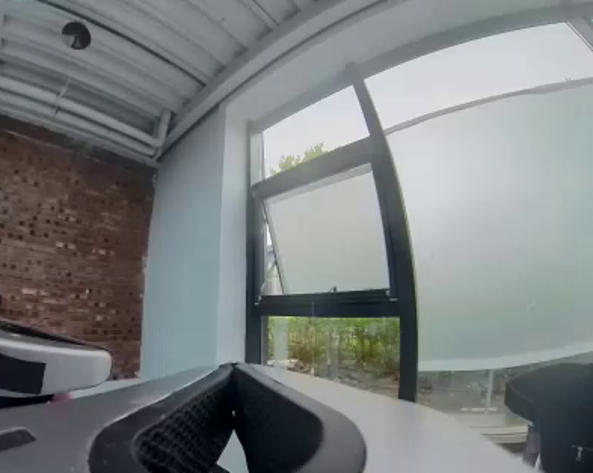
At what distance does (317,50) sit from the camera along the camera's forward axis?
1.285 meters

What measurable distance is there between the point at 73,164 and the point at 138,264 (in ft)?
3.657

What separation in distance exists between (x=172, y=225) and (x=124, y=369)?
1385mm

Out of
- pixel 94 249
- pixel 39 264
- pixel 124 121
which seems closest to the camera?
pixel 39 264

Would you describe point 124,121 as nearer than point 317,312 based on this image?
No

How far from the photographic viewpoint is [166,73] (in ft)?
4.858

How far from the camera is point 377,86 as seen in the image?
1.320m

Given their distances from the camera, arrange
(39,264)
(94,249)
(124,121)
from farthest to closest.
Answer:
(124,121) → (94,249) → (39,264)

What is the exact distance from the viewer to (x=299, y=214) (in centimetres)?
151.5

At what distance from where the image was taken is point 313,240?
1418 millimetres

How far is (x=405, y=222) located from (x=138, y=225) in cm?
214.8

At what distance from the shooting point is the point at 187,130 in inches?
74.98

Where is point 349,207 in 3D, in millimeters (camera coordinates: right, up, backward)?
(301, 167, -1334)

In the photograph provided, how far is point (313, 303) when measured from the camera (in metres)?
1.216

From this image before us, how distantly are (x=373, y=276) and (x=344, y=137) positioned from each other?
83.0 centimetres

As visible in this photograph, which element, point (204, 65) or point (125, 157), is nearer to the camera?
point (204, 65)

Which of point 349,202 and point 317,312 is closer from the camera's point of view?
point 317,312

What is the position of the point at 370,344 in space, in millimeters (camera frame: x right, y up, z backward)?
(388, -526, -1096)

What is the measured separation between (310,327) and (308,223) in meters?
0.628

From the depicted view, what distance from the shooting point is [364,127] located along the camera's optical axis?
1.335 m

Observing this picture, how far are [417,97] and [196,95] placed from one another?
1.694 meters

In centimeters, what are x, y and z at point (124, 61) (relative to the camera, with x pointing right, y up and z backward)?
(-123.2, 144.4, -123.7)

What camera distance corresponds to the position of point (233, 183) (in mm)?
1505
